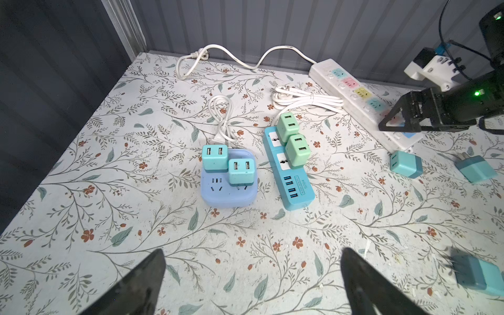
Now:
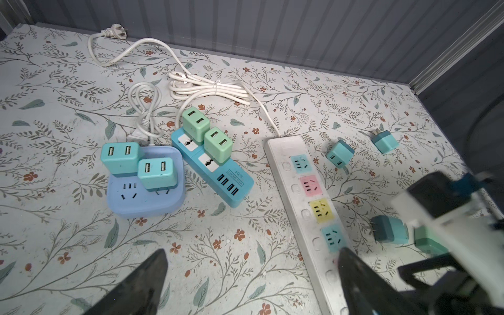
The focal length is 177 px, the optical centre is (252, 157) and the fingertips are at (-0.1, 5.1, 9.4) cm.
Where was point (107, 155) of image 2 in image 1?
[206, 153]
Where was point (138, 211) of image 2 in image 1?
[222, 202]
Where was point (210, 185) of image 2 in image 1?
[277, 188]
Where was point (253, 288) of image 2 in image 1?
[309, 297]
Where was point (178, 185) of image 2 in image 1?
[254, 183]
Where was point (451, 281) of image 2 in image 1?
out of view
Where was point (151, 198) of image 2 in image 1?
[233, 192]
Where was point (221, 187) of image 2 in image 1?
[286, 190]
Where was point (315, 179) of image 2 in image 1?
[381, 201]
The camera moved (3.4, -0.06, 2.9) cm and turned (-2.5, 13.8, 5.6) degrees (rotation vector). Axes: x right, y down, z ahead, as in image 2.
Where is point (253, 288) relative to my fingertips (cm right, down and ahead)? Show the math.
Same point in image 1: (309, 297)
Lens distortion: small
Without the rotation = (309, 297) rotated by (2.5, -13.8, -5.6) degrees = (275, 274)
Disparity in x = 275 - 253 = 22 px
Pixels from centre = 275 - 252 = 23 px
Depth = (focal length * move right - pixels from centre * move ahead) / disparity = (177 * 3.4 - 23 * 2.9) / 22 = (601.8 - 66.7) / 22 = 535.1 / 22 = 24.3 cm
Right of the camera: about 0.1 cm
Down from the camera: about 16.8 cm
Offset = (right, down, depth) - fingertips = (0.1, 16.8, 24.3) - (-0.1, 5.1, 9.4) = (0.2, 11.7, 14.9) cm
Between the fingers? no
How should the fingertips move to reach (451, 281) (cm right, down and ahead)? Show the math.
Same point in image 1: out of view, so can't triangulate
Estimated depth: about 14.8 cm
Right of the camera: about 16.7 cm
Down from the camera: about 9.7 cm
Offset = (right, down, depth) - fingertips = (16.7, 9.7, 14.8) - (-0.1, 5.1, 9.4) = (16.8, 4.6, 5.4) cm
Between the fingers? no
